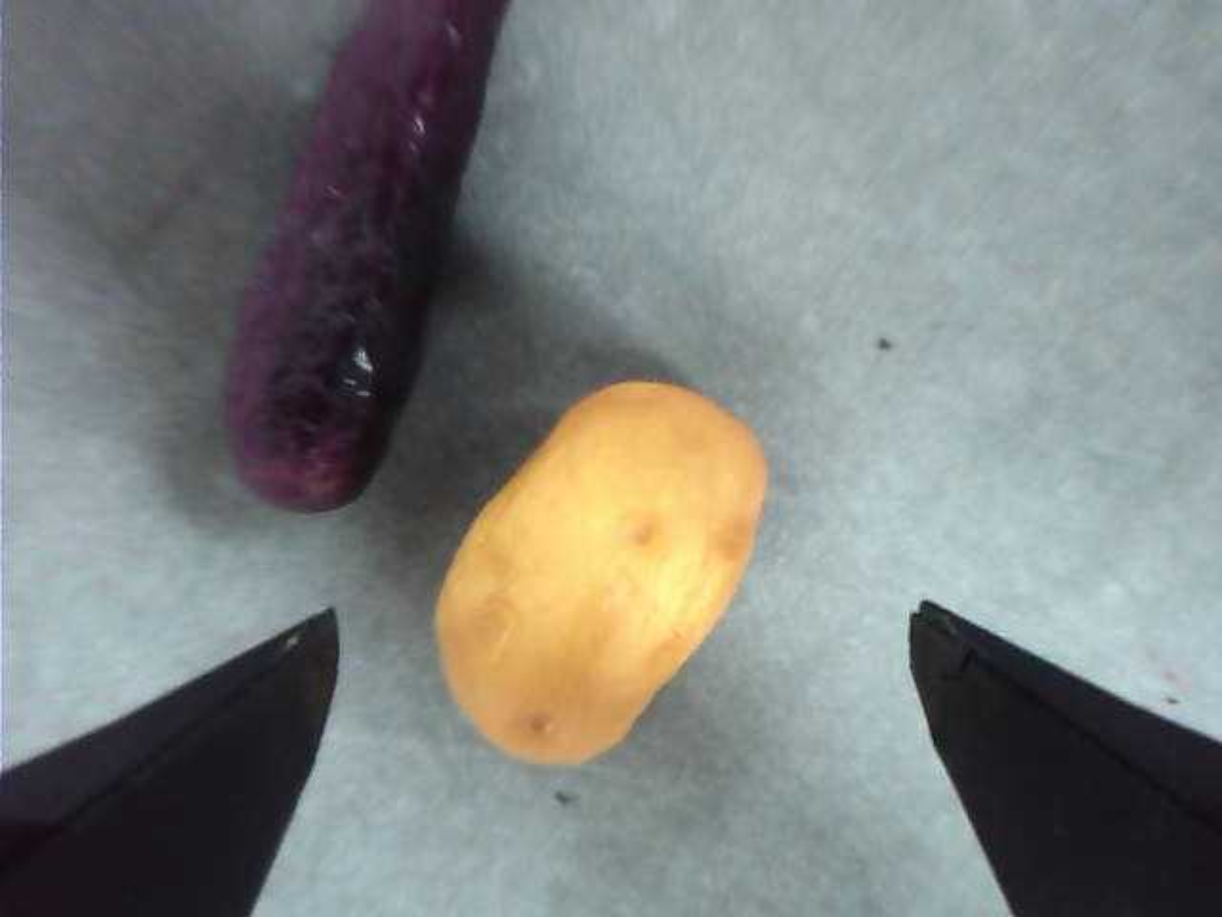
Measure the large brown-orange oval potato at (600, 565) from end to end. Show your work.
Actual size ≈ 9.0 cm
Endpoints: (472, 721), (726, 413)
Apparent size = √((726 − 472)² + (721 − 413)²) = 399 px
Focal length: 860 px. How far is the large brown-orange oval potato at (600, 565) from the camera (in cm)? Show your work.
Depth = focal length × actual size ÷ apparent size = 860 × 9.0 ÷ 399 = 19.4 cm
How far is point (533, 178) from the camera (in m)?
0.237
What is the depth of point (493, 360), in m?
0.239
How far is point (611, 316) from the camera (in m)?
0.235
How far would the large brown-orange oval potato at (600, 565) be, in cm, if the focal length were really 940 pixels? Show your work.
Depth = focal length × actual size ÷ apparent size = 940 × 9.0 ÷ 399 = 21.2 cm
